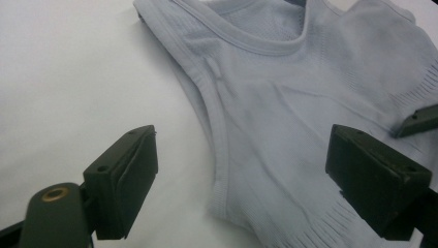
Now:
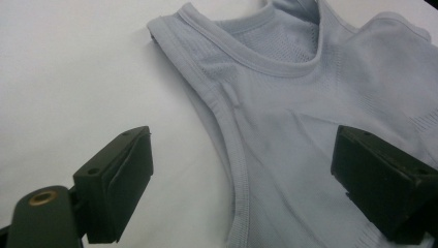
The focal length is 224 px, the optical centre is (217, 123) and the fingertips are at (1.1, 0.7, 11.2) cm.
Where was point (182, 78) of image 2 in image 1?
[167, 53]
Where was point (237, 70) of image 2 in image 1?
[220, 45]
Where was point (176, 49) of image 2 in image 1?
[161, 24]
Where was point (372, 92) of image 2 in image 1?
[354, 69]
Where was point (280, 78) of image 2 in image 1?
[265, 55]
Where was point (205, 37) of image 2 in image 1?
[189, 14]
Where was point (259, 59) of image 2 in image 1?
[243, 36]
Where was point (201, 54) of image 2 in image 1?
[186, 29]
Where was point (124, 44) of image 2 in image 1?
[112, 23]
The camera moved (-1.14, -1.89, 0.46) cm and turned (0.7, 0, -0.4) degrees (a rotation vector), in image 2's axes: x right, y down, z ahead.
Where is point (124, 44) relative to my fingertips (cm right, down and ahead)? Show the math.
Same point in image 1: (112, 23)
Lens distortion: small, but there's too little parallax to triangulate reliably
Estimated depth ≈ 20.1 cm
Right of the camera = (x − centre x) × depth ÷ focal length = (124 − 217) × 20.1 ÷ 224 = -8.3 cm
Down from the camera = (y − centre y) × depth ÷ focal length = (44 − 123) × 20.1 ÷ 224 = -7.1 cm
From the fingertips = (right, down, depth) − fingertips = (-8.3, -7.1, 20.1) − (1.1, 0.7, 11.2) = (-9.4, -7.8, 8.9) cm
If I closed now, would that point be between the fingertips? no
